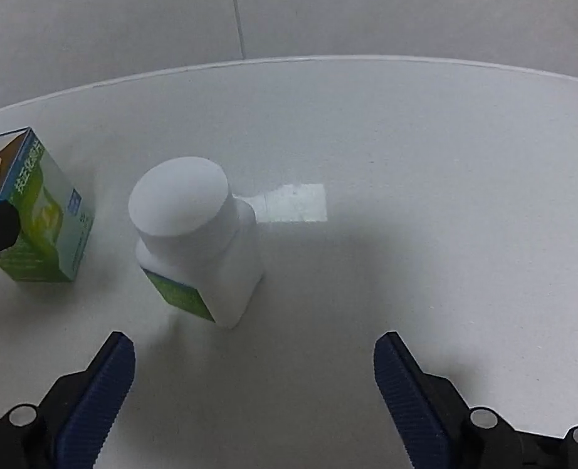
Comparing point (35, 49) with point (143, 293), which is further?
point (35, 49)

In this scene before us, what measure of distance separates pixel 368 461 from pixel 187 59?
30.4cm

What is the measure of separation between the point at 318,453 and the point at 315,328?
55 millimetres

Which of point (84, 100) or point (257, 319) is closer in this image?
point (257, 319)

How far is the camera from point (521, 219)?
194 mm

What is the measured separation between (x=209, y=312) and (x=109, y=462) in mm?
82

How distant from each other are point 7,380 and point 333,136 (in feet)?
0.779

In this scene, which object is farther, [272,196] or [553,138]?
[553,138]

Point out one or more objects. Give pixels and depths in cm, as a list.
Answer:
- white pill bottle (199, 240): 12.2 cm

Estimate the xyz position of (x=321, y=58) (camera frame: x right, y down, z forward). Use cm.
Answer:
(2.8, -14.2, 28.9)

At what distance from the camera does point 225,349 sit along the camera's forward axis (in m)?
0.163

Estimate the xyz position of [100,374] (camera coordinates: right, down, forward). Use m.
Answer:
(-0.042, 0.032, 0.076)

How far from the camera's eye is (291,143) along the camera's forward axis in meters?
0.234

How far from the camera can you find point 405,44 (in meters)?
0.277

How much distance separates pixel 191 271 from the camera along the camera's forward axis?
13.2 cm

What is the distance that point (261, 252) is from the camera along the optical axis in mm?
190

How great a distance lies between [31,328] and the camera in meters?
0.169

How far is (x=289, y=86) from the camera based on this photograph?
269 mm
